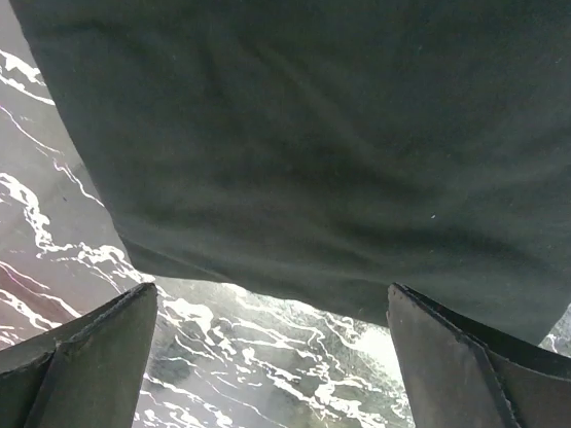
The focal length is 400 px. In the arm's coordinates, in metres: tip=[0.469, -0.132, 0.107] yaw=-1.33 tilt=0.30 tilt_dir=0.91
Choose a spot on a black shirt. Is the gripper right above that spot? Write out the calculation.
Black shirt: pixel (332, 144)
Spot straight below the gripper: (284, 244)
Gap right in the picture ≈ 0.017 m
Gap up in the picture ≈ 0.043 m
Picture right, in the arm's axes = (cos(yaw), sin(yaw)) = (cos(-1.33), sin(-1.33)) = (0.238, -0.971)
Picture up, in the arm's axes = (-sin(yaw), cos(yaw)) = (0.971, 0.238)
Move = gap right * picture right + gap up * picture up = 0.017 * (0.238, -0.971) + 0.043 * (0.971, 0.238) = (0.046, -0.006) m
Goal = tip + move = (0.469, -0.132) + (0.046, -0.006) = (0.515, -0.138) m
Length of the move = sqrt(0.046^2 + (-0.006)^2) = 0.046 m
Lined up (within 0.02 m)? 0.046 >= 0.02, so no
